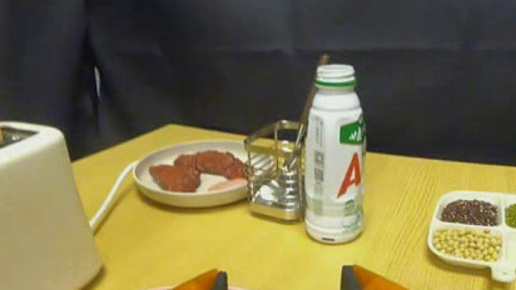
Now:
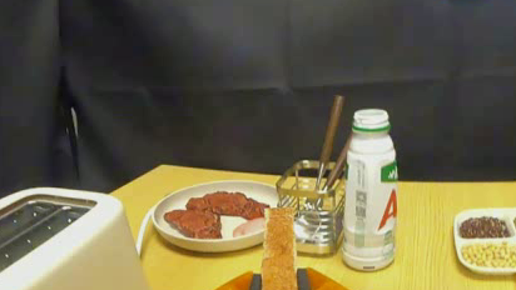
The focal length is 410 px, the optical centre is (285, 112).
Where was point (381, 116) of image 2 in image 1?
[345, 71]
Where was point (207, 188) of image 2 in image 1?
[199, 146]
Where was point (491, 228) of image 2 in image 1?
[478, 213]
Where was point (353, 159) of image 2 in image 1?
[313, 115]
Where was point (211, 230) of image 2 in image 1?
[185, 185]
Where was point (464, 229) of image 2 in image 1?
[446, 211]
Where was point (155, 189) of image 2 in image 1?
[151, 145]
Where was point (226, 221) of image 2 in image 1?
[205, 179]
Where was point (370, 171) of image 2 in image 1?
[328, 130]
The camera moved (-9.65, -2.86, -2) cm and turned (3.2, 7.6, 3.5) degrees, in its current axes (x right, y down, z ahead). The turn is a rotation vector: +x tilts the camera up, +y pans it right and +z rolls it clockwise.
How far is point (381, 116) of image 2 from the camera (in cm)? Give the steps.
Same point in image 1: (345, 71)
Lens distortion: too large to triangulate
Estimated depth ~ 41.6 cm
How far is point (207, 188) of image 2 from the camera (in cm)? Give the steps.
Same point in image 1: (199, 146)
Lens distortion: too large to triangulate
Estimated depth ~ 66.4 cm
